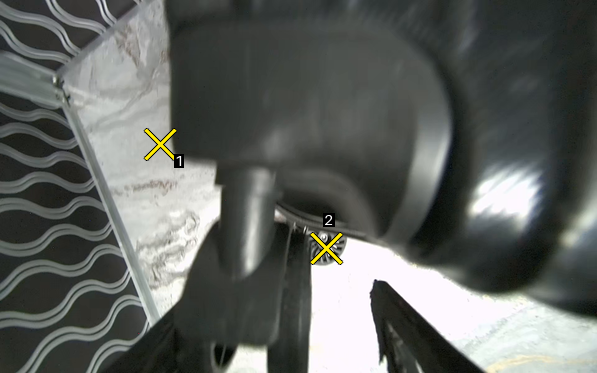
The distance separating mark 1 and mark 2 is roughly 26.5 cm.
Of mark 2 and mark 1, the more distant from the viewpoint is mark 1.
